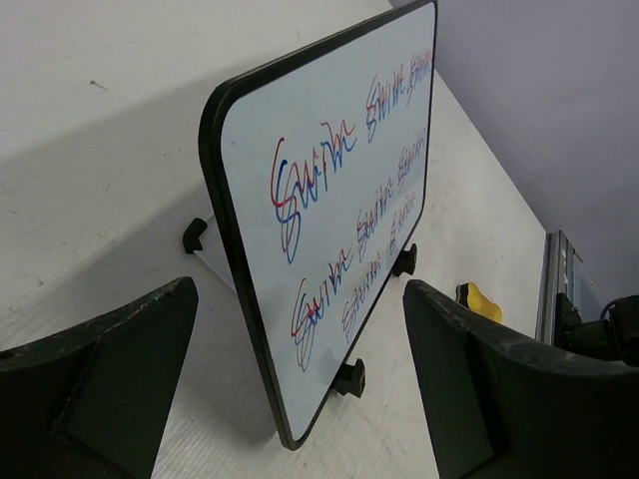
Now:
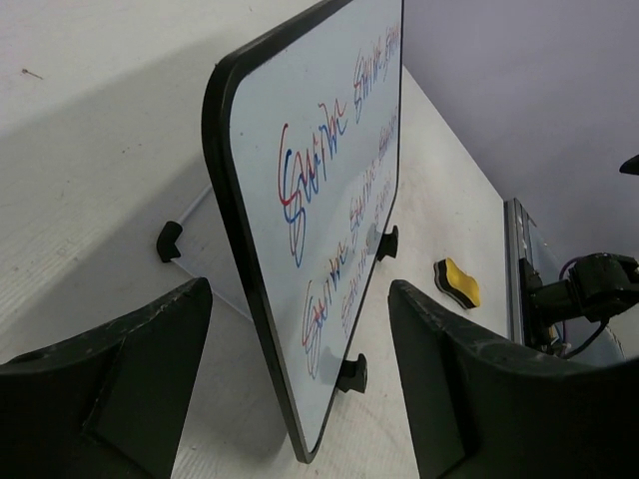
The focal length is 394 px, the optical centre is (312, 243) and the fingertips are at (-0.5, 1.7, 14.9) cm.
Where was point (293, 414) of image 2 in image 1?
[276, 398]
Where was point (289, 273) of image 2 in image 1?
[278, 267]
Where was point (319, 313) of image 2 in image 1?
[313, 311]
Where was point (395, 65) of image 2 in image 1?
[424, 90]
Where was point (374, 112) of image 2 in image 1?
[393, 133]
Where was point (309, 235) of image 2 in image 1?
[304, 236]
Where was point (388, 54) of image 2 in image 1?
[414, 80]
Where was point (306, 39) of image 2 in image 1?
[310, 67]
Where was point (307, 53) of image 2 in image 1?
[310, 79]
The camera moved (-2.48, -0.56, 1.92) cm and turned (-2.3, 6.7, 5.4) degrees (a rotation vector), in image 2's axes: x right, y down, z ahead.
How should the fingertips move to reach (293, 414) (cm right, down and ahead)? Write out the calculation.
Match in image 1: (276, 398)
Lens distortion: small
Corrected for the turn = (276, 398) rotated by (2.3, -6.7, -5.4) degrees = (244, 387)
Parallax in x = 244 - 293 = -49 px
Pixels from centre = 244 - 312 = -68 px
Depth = (focal length × move right - pixels from centre × move ahead) / parallax = (394 × (-2.48) - (-68) × 1.92) / (-49) = (-977.12 - (-130.56)) / (-49) = -846.56 / (-49) = 17.3 cm
Right of the camera = (x - centre x) × depth / focal length = (293 - 312) × 17.3 / 394 = -0.8 cm
Down from the camera = (y - centre y) × depth / focal length = (414 - 243) × 17.3 / 394 = 7.5 cm
Offset = (right, down, depth) - fingertips = (-0.8, 7.5, 17.3) - (-0.5, 1.7, 14.9) = (-0.3, 5.8, 2.4) cm
Would the fingertips close on that exact spot? no
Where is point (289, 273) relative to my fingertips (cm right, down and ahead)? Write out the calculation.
Match in image 1: (278, 267)
Lens distortion: small
Corrected for the turn = (278, 267) rotated by (2.3, -6.7, -5.4) degrees = (233, 257)
Parallax in x = 233 - 289 = -56 px
Pixels from centre = 233 - 312 = -79 px
Depth = (focal length × move right - pixels from centre × move ahead) / parallax = (394 × (-2.48) - (-79) × 1.92) / (-56) = (-977.12 - (-151.68)) / (-56) = -825.44 / (-56) = 14.7 cm
Right of the camera = (x - centre x) × depth / focal length = (289 - 312) × 14.7 / 394 = -0.9 cm
Down from the camera = (y - centre y) × depth / focal length = (273 - 243) × 14.7 / 394 = 1.1 cm
Offset = (right, down, depth) - fingertips = (-0.9, 1.1, 14.7) - (-0.5, 1.7, 14.9) = (-0.4, -0.6, -0.2) cm
Would the fingertips close on that exact spot? yes
